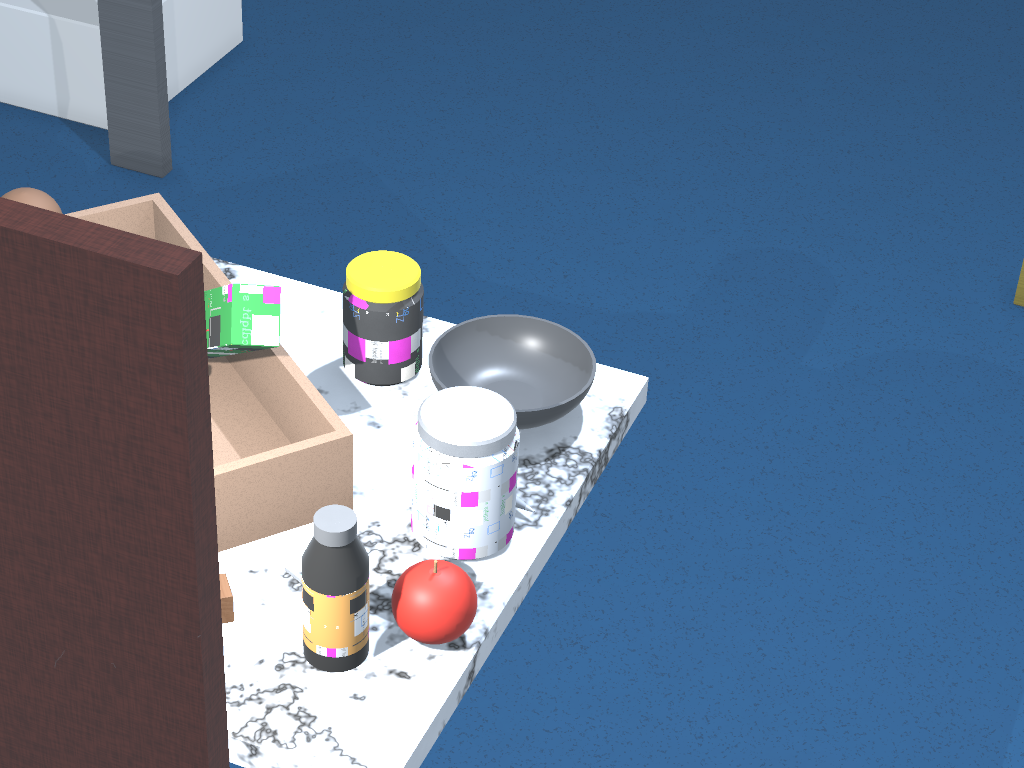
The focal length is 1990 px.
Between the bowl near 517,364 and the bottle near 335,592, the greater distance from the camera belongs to the bowl.
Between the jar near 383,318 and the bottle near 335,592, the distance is 1.1 ft.
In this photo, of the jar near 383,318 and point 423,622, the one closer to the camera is point 423,622.
